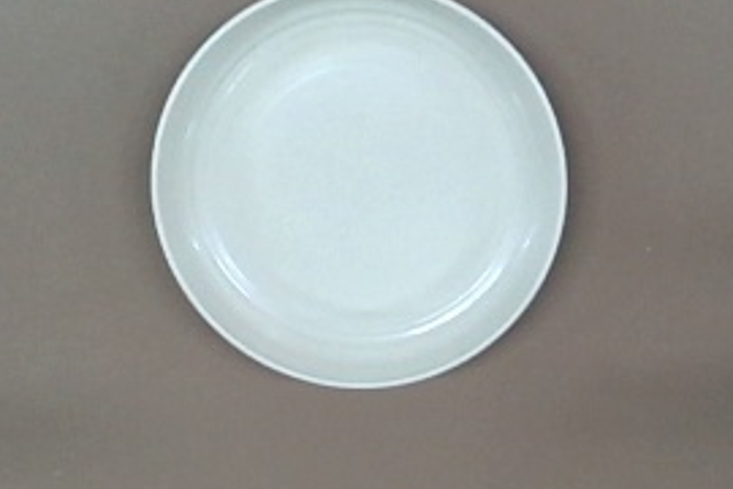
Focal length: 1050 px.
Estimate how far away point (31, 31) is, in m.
0.511
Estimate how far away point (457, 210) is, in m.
0.522
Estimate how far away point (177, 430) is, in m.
0.563
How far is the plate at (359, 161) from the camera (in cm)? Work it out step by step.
Real span ≈ 19.7 cm
Edge pixels: (153, 183), (566, 183)
Span in pixels = 566 − 153 = 413 px
Distance = focal length × real span ÷ span in pixels = 1050 × 19.7 ÷ 413 = 50.1 cm
